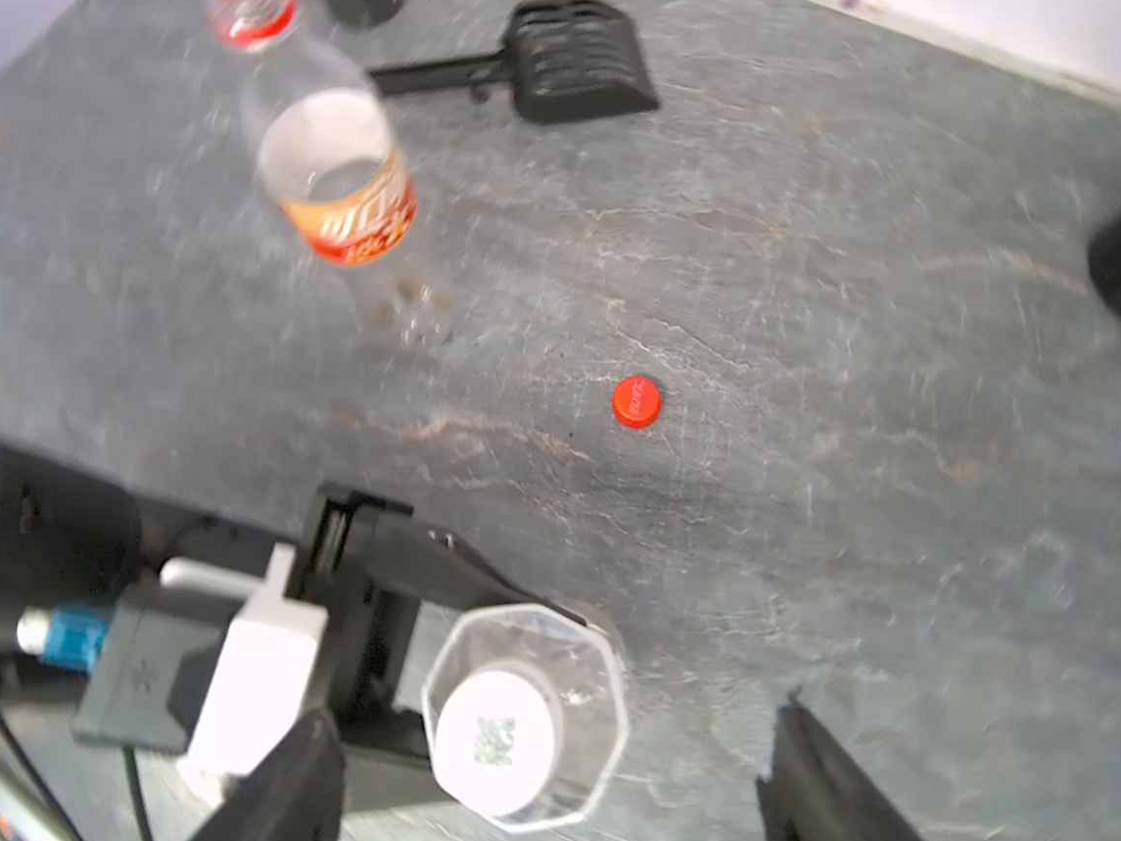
The true width of the small round white plastic cap near <494, 754> is 0.029m.
